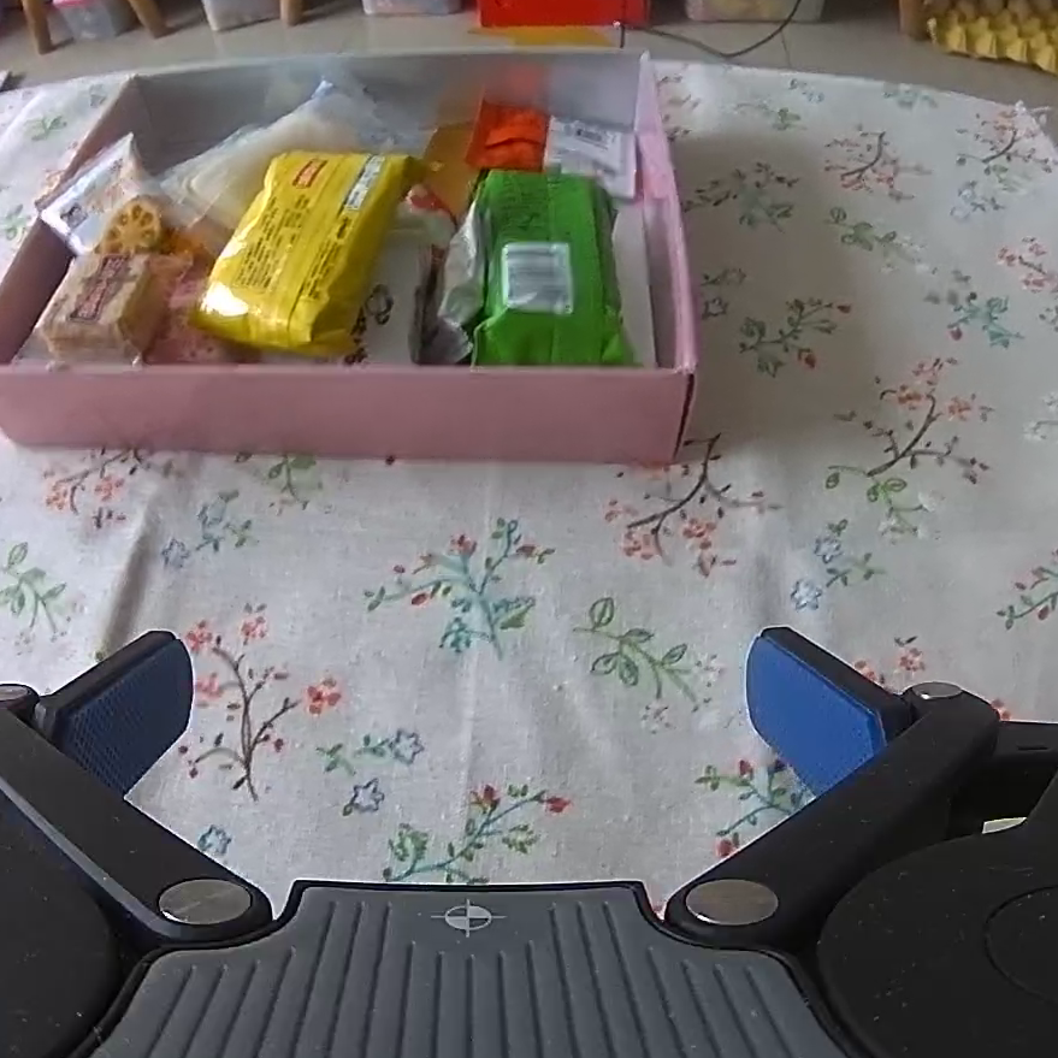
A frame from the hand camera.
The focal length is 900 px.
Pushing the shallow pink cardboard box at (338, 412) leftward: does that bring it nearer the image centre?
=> No
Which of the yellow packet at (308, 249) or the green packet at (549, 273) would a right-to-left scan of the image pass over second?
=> The yellow packet
